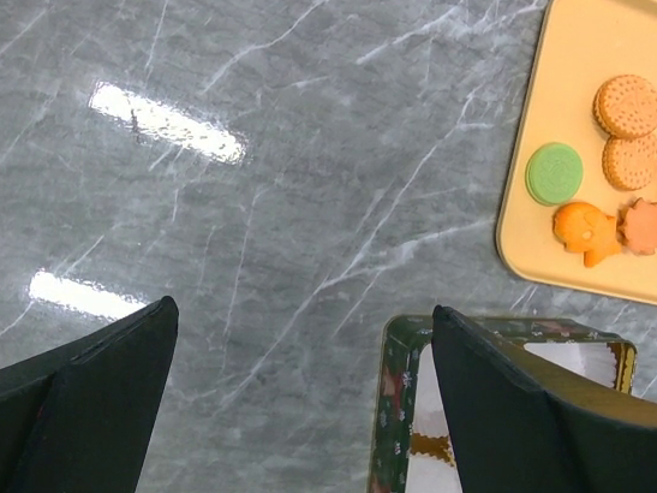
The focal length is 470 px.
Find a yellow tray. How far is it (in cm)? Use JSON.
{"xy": [604, 29], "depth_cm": 35.0}
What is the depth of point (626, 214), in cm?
35.8
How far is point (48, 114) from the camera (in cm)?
27.0
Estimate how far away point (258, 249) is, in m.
0.309
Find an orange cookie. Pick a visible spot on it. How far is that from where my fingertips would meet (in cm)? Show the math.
Where the fingertips would meet: at (302, 314), depth ≈ 14.9 cm
Orange cookie: at (628, 104), depth ≈ 34.2 cm
Ahead = object depth − fingertip depth = 34.2 − 14.9 = 19.3 cm
Right of the fingertips ≈ 23.2 cm
Down from the fingertips ≈ -13.1 cm
Total distance = √(ahead² + right² + down²) = √(19.3² + 23.2² + (-13.1)²) = 32.9 cm
